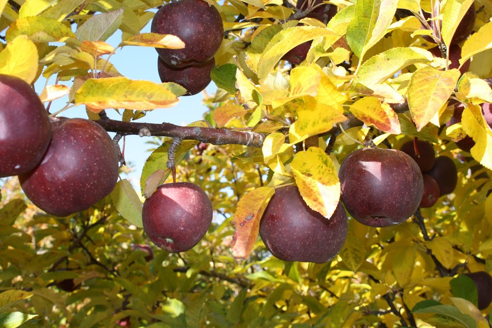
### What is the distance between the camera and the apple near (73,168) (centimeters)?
about 46.5 centimeters

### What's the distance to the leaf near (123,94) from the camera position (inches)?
about 17.3 inches

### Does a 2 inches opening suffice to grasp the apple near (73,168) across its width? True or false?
false

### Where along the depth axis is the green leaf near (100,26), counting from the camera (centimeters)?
about 51.9 centimeters

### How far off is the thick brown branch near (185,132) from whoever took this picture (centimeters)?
about 53.0 centimeters

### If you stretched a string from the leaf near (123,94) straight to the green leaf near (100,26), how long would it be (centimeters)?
about 11.0 centimeters

